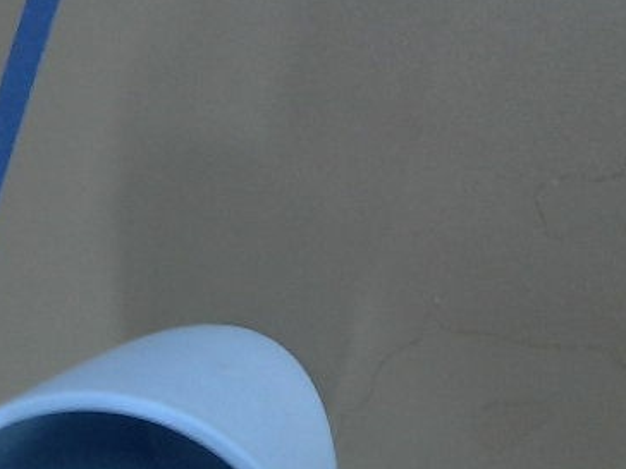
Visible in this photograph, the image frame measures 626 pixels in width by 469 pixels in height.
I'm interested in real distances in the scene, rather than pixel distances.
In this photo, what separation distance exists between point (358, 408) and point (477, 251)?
0.187 ft

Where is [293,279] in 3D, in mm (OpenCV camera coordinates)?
(-6, 13, 232)

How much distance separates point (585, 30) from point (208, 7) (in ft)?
0.349

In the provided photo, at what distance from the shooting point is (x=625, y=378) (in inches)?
8.87

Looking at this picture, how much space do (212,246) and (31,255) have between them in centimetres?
5.5

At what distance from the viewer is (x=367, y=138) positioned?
0.739 feet

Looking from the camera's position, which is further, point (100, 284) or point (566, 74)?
point (100, 284)

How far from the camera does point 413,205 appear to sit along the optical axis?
226 millimetres

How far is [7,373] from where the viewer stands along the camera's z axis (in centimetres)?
24.5

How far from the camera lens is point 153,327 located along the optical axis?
9.37 inches

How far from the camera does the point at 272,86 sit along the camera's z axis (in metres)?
0.226

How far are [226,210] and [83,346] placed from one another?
0.060 meters

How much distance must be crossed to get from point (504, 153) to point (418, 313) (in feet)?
0.169

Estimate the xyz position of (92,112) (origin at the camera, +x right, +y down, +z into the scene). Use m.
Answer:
(-0.065, -0.036, 0.233)

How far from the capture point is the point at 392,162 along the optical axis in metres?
0.225

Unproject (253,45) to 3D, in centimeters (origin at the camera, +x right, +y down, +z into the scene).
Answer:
(-1.7, -5.5, 22.6)

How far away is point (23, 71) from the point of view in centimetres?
23.4

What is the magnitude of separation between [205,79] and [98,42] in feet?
0.111

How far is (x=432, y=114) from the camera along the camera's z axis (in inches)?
8.77
